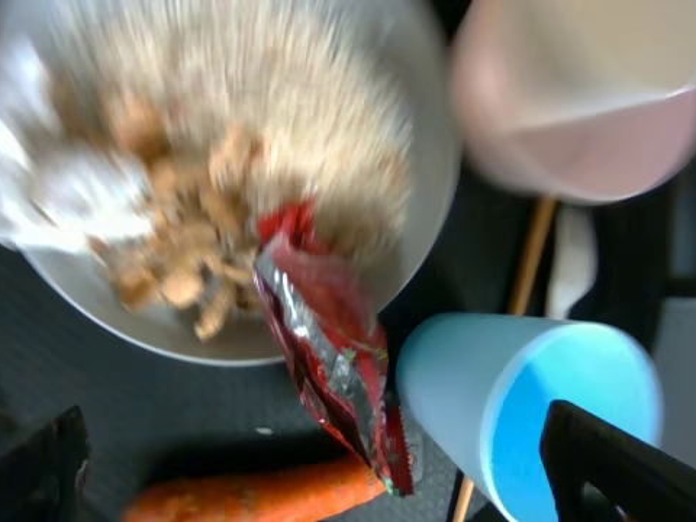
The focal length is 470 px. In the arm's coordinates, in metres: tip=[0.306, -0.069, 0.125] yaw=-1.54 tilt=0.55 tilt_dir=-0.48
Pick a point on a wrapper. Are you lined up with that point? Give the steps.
Wrapper: pixel (325, 334)
Spot straight below the gripper: (241, 344)
Error right in the image ≈ 0.021 m
Error up in the image ≈ 0.010 m
Image right, in the arm's axes = (cos(yaw), sin(yaw)) = (cos(-1.54), sin(-1.54)) = (0.031, -1.000)
Image up, in the arm's axes = (-sin(yaw), cos(yaw)) = (1.000, 0.031)
Move = error right × image right + error up × image up = 0.021 × (0.031, -1.000) + 0.010 × (1.000, 0.031) = (0.011, -0.021) m
Goal = tip + move = (0.306, -0.069) + (0.011, -0.021) = (0.317, -0.090) m
Distance to move = √(0.011² + (-0.021)²) = 0.024 m
Lined up (within 0.02 m)? 0.024 ≥ 0.02, so no
